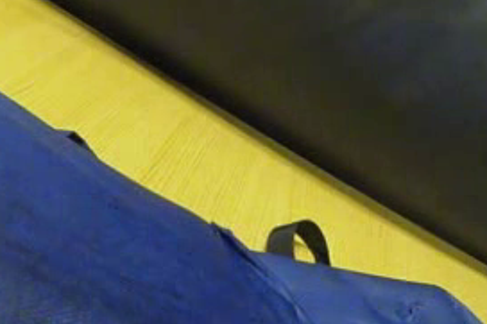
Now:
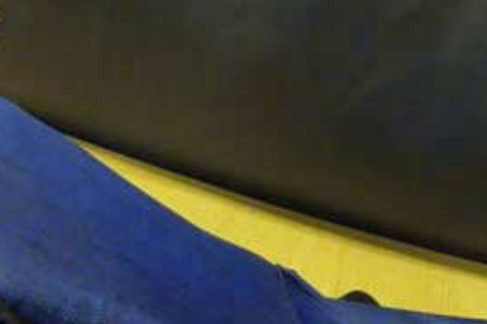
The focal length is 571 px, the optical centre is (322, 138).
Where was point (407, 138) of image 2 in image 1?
[392, 88]
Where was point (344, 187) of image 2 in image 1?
[312, 118]
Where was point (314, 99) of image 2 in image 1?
[317, 26]
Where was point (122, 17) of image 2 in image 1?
out of view
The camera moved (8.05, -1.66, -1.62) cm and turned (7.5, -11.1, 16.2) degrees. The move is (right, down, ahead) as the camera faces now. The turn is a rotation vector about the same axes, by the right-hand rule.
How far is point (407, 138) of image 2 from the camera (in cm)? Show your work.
Match in image 1: (392, 88)
Lens distortion: too large to triangulate
Estimated depth ≈ 54.6 cm
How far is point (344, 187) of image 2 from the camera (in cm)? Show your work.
Match in image 1: (312, 118)
Lens distortion: too large to triangulate
Estimated depth ≈ 57.8 cm
